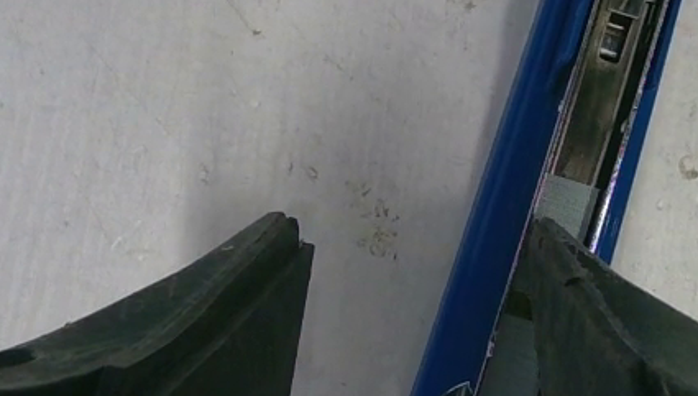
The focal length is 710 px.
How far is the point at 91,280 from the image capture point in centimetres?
17.4

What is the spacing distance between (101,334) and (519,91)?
10.8cm

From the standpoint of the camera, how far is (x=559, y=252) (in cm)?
11.3

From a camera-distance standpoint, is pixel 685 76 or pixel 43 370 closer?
pixel 43 370

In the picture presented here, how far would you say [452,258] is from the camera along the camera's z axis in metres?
0.175

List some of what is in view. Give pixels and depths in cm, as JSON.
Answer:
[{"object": "stapler", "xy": [516, 155], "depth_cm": 15.8}]

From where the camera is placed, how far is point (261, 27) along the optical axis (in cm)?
17.3

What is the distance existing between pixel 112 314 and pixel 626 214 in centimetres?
12.8

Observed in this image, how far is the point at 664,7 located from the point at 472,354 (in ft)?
0.290

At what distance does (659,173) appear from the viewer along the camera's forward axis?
0.174m

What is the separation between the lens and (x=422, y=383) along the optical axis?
163 mm

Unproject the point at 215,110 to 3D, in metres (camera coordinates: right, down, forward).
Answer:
(-0.031, -0.021, 0.174)

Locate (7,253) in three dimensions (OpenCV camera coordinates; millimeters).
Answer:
(-77, 12, 174)

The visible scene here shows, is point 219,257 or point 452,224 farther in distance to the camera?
point 452,224

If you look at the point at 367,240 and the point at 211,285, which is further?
the point at 367,240

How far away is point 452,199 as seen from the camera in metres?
0.174

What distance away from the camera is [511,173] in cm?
15.8

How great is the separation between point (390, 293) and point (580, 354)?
0.294 feet
